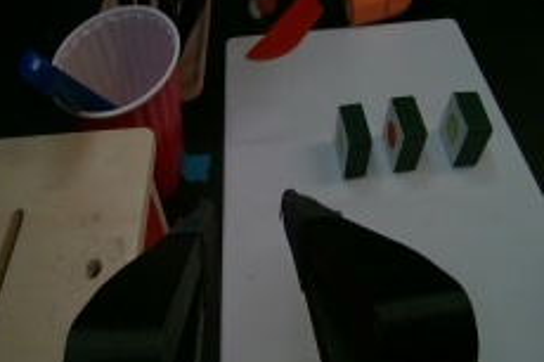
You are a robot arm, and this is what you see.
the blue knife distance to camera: 19.6 centimeters
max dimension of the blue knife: 6.0 centimeters
